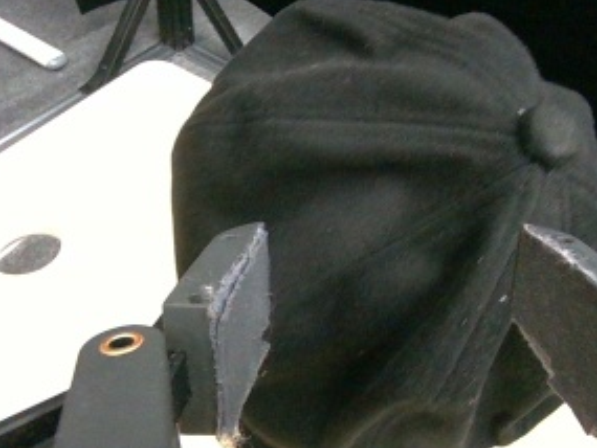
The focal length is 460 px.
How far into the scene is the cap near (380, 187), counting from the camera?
Estimated at 14.5 cm.

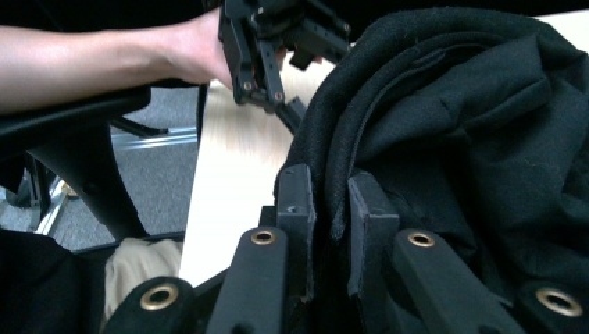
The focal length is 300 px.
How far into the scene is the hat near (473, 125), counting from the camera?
Estimated at 11.3 cm.

